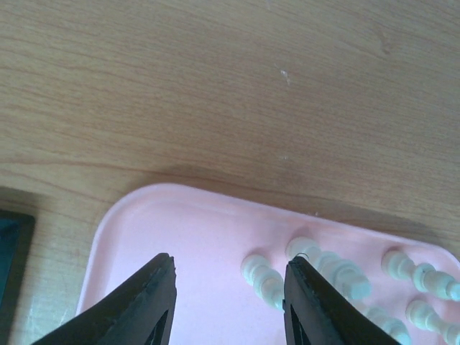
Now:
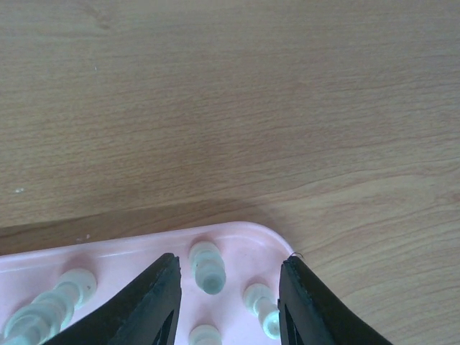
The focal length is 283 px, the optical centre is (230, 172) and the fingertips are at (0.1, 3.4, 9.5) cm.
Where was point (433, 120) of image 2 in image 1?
out of view
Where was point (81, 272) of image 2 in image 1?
[311, 241]
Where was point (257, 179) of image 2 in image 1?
[446, 216]
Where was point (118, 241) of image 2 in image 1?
[341, 225]
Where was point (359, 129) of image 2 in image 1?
out of view
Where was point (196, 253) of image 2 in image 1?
[402, 259]
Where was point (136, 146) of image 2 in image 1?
[374, 156]
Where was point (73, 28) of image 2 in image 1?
[364, 44]
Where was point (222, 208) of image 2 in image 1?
[415, 229]
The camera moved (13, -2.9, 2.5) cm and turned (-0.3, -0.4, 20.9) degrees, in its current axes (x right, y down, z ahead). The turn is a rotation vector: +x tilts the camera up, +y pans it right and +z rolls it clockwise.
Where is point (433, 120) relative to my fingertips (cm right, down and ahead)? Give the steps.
In image 1: out of view, so can't triangulate
Depth by eye: about 18.1 cm
Right of the camera: about 13.2 cm
Down from the camera: about -3.4 cm
Offset = (right, down, depth) - fingertips = (13.2, -3.4, 18.1) - (0.1, 3.4, 9.5) = (13.1, -6.8, 8.6) cm
Between the fingers? no
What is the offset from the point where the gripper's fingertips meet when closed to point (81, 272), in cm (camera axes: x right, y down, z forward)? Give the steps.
In image 1: (311, 241)
Lens distortion: small
Corrected for the turn = (311, 241) rotated by (0.3, 0.4, -20.9) degrees = (332, 206)
Shift in x = 332 - 81 = 251 px
Pixels from centre = 332 - 230 = 102 px
Depth = (focal length * move right - pixels from centre * move ahead) / shift = (283 * 13 - 102 * 2.5) / 251 = (3679 - 255) / 251 = 3424 / 251 = 13.6 cm
Right of the camera: about -7.3 cm
Down from the camera: about 4.9 cm
Offset = (right, down, depth) - fingertips = (-7.3, 4.9, 13.6) - (0.1, 3.4, 9.5) = (-7.4, 1.5, 4.1) cm
Between the fingers? no
